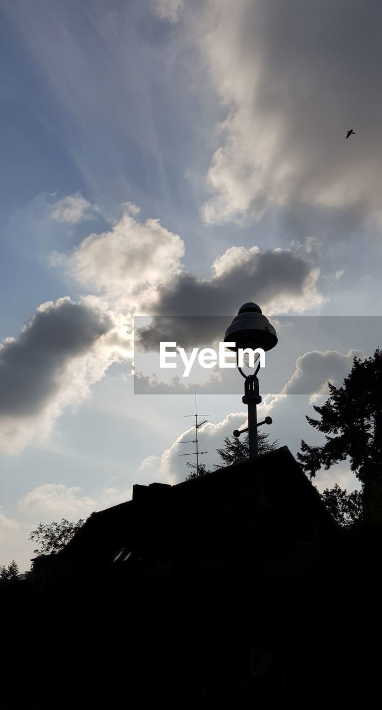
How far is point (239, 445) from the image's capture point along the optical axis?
4988 cm

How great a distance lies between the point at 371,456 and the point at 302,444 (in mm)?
6574

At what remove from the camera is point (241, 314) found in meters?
8.01

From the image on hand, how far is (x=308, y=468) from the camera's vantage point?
142ft

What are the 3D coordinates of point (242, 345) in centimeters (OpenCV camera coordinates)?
(88, -15, 805)

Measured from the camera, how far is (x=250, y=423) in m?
7.73

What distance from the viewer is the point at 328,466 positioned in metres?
43.1

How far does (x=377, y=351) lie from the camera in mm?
44031

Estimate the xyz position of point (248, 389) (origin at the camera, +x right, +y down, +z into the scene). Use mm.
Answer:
(952, 575, 7895)

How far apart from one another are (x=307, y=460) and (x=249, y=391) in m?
38.1

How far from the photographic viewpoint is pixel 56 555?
25.5 meters

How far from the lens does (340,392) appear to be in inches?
1734

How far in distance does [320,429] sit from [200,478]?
2422 cm

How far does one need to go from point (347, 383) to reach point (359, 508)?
36.2 feet

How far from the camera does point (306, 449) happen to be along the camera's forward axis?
1748 inches

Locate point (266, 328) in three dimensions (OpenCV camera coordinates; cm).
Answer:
(124, -43, 783)
